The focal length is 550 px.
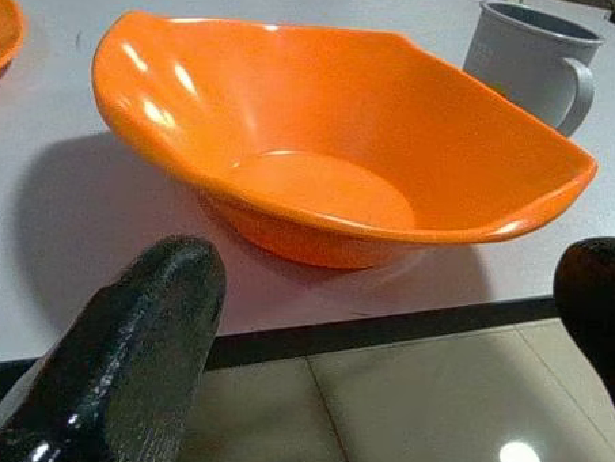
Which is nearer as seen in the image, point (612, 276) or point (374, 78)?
point (612, 276)

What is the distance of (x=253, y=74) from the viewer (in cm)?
27.8

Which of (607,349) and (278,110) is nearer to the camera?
(607,349)

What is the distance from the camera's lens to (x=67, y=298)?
7.16 inches

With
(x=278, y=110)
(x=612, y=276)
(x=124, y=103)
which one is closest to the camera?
(x=612, y=276)

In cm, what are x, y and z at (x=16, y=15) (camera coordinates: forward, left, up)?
(33.1, 16.6, 12.3)

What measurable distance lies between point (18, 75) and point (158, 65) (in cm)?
11.0

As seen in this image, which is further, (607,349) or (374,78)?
(374,78)

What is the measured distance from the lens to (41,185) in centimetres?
22.8

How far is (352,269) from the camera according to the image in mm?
213

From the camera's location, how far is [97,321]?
0.227 feet

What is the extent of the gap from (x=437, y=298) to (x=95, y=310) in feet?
0.52

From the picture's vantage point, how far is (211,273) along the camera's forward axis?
0.308 feet

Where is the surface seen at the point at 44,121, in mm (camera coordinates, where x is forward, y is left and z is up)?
(268, 122, 51)

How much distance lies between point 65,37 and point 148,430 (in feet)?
1.15

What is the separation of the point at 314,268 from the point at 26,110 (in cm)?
16.6

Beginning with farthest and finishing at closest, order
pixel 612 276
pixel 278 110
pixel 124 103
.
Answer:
pixel 278 110 → pixel 124 103 → pixel 612 276

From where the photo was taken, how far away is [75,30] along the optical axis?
37.0 cm

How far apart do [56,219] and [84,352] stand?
16.3cm

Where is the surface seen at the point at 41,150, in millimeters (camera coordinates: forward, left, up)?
(248, 114, 35)

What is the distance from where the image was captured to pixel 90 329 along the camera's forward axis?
6.8cm

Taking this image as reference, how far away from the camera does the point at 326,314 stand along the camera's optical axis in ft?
0.63

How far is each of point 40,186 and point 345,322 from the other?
0.13 meters
